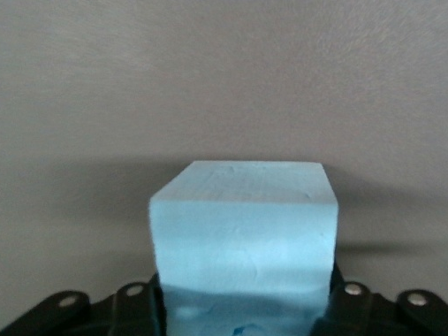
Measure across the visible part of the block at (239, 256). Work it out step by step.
Real size: about 5.4 cm
Edges: (155, 256), (333, 256)
Apparent size = 333 - 155 = 178 px
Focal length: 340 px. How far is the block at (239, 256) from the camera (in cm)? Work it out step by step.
Depth = focal length * real size / apparent size = 340 * 5.4 / 178 = 10.3 cm
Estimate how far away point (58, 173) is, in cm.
17.4
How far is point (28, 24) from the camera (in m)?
0.166
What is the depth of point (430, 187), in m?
0.156
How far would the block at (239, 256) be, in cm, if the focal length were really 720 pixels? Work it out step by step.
Depth = focal length * real size / apparent size = 720 * 5.4 / 178 = 21.8 cm
